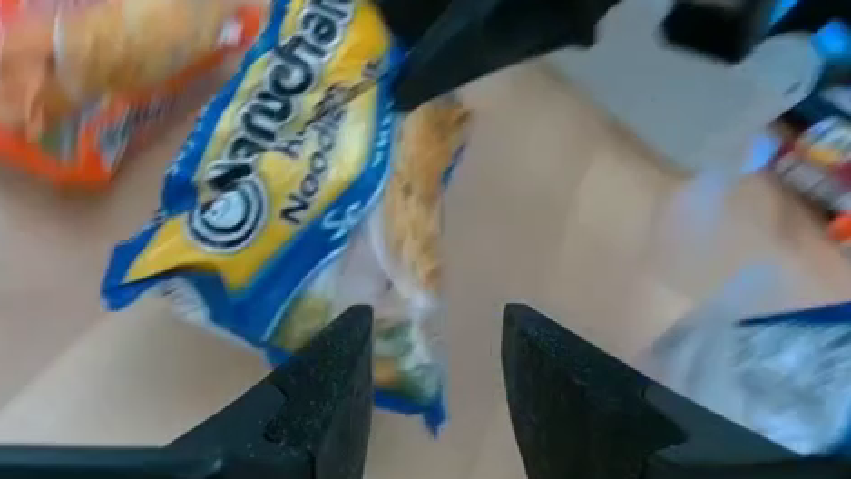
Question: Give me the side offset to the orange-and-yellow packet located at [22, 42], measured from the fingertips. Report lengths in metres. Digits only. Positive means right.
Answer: -0.137

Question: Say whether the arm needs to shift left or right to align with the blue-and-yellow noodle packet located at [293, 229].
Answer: left

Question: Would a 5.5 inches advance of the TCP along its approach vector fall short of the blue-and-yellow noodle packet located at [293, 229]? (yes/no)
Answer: No

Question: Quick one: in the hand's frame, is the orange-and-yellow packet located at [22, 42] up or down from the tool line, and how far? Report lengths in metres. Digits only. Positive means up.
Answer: 0.045

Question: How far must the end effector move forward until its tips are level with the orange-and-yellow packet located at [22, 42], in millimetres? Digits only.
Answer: 118

